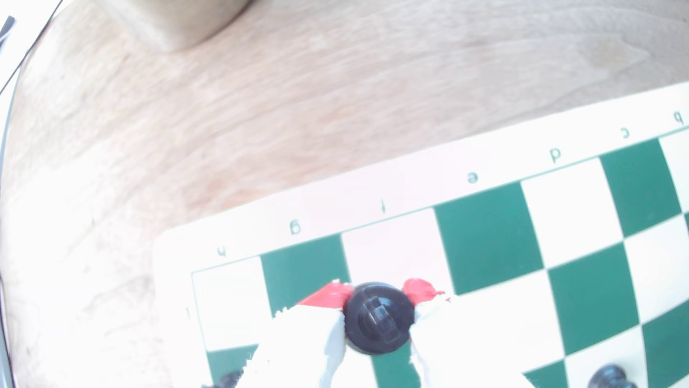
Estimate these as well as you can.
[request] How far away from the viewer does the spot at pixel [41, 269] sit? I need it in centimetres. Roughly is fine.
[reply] 22 centimetres
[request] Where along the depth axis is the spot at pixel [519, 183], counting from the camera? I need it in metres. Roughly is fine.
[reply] 0.17 metres
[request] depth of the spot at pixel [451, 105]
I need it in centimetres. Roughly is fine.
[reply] 18 centimetres
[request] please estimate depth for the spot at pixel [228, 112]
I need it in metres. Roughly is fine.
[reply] 0.21 metres
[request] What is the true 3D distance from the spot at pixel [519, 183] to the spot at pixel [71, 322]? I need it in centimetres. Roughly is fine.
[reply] 26 centimetres
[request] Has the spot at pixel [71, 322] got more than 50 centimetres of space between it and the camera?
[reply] no
